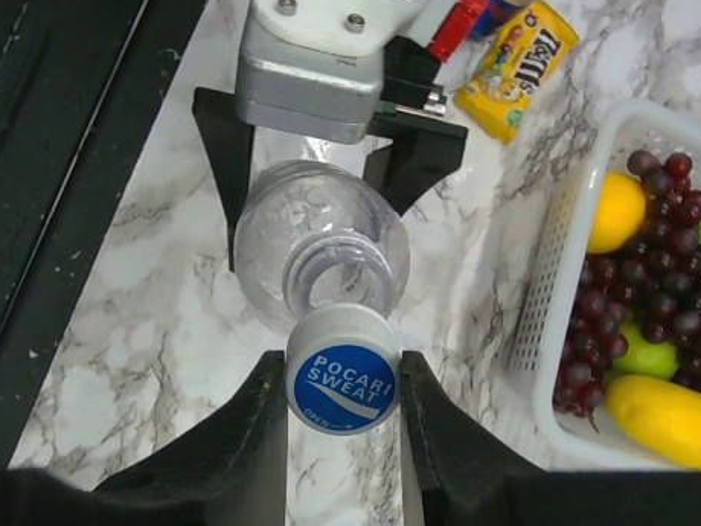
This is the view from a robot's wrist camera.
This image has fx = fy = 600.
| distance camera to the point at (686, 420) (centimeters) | 41.9 |
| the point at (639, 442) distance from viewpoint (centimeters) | 44.0 |
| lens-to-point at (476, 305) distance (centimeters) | 49.6 |
